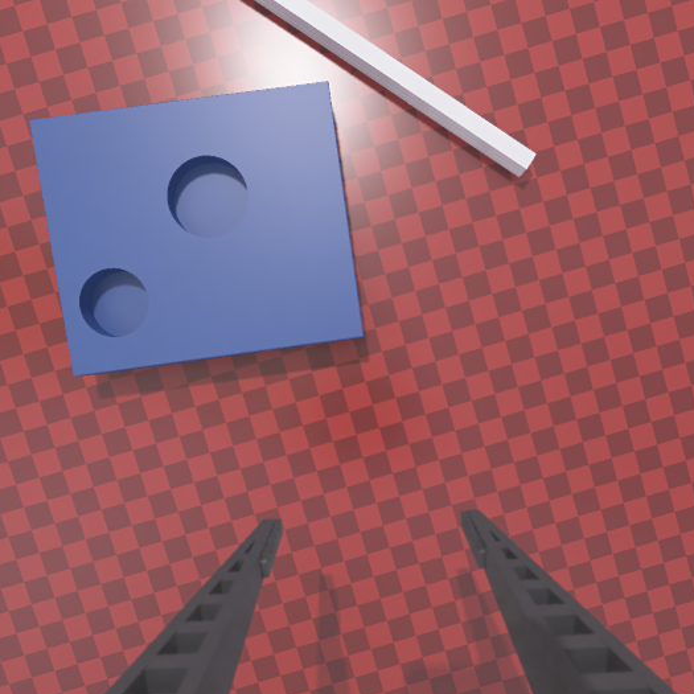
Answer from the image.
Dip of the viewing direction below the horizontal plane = 88°
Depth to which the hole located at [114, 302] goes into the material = 0.9 centimeters
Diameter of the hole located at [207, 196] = 3.6 centimeters
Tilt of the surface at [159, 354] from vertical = 90°
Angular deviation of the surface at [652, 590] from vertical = 90°
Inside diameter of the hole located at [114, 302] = 3.1 centimeters
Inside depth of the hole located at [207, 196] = 0.8 centimeters
